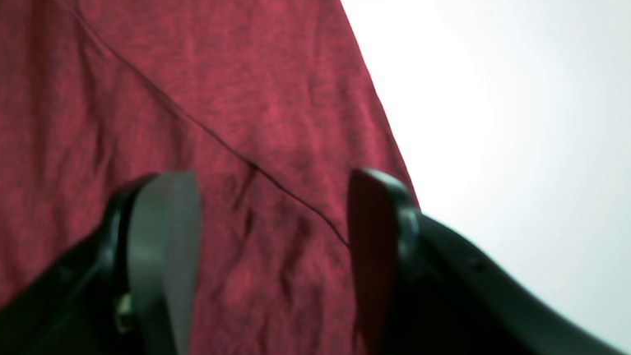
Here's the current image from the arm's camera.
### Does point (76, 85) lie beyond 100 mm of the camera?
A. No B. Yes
B.

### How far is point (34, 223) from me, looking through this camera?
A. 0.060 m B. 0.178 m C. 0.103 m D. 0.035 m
B.

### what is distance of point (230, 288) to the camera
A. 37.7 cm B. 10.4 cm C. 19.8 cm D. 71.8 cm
C.

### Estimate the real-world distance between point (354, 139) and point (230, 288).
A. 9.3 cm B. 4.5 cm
A.

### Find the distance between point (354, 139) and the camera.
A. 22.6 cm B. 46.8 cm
A.

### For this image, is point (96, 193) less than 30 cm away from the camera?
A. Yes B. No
A.

